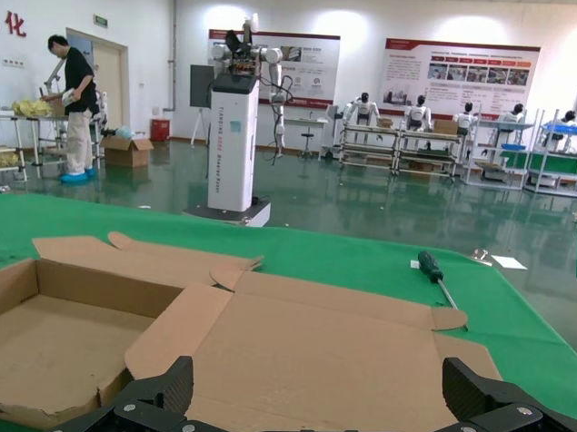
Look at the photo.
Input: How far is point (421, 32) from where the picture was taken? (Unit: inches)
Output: 233.4
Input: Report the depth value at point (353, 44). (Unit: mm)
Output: 6197
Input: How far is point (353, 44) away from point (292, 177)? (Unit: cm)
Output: 288.6
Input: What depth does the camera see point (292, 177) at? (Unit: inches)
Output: 201.3
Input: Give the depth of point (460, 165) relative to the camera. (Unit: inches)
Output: 229.9
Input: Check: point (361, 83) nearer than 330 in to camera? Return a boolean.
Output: True
